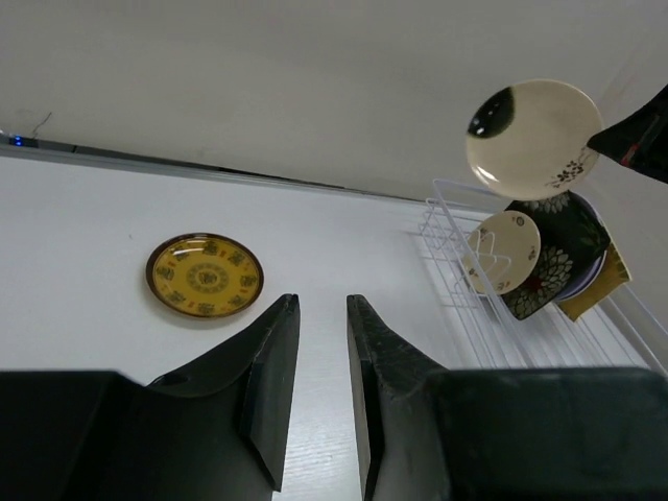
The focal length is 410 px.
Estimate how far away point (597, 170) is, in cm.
88.0
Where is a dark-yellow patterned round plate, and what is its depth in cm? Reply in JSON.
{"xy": [205, 276], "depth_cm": 53.0}
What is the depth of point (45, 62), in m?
0.555
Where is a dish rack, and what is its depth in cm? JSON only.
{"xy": [487, 338], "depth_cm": 64.1}
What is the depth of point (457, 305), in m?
0.675
